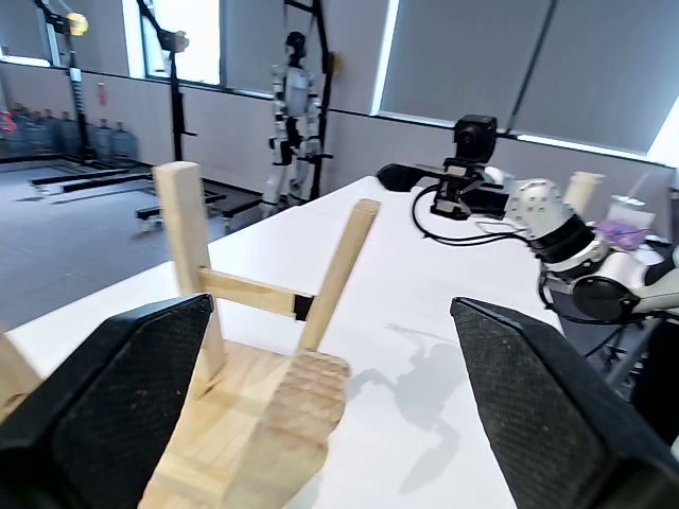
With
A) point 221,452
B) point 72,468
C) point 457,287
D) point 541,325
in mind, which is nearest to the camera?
point 72,468

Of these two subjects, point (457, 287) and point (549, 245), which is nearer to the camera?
point (549, 245)

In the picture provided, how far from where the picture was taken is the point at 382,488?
0.296 m

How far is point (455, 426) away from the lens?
0.363m

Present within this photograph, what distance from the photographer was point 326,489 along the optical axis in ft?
0.940

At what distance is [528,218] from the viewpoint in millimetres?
381

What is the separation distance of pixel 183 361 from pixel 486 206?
376 mm

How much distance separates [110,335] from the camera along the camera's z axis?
0.206 feet

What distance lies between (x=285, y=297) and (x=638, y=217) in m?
1.173

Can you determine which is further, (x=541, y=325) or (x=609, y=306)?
(x=609, y=306)

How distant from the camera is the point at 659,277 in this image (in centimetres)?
35.1

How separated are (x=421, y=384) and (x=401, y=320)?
0.428 feet

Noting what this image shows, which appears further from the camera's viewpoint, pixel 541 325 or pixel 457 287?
pixel 457 287

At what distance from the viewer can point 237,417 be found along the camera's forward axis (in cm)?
31.5

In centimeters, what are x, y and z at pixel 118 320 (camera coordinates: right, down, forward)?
(-4.6, 0.9, 6.7)

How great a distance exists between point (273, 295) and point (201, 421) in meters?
0.143

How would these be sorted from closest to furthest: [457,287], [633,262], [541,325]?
[541,325] < [633,262] < [457,287]

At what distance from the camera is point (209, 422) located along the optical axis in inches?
12.11

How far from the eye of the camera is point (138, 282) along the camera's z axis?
518 millimetres

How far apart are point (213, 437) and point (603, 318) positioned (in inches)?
17.67

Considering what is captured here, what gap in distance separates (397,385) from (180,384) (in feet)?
1.177

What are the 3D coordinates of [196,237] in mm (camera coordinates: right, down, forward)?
(-121, -34, 274)

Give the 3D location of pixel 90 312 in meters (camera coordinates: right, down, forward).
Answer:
(-0.341, 0.048, 0.444)
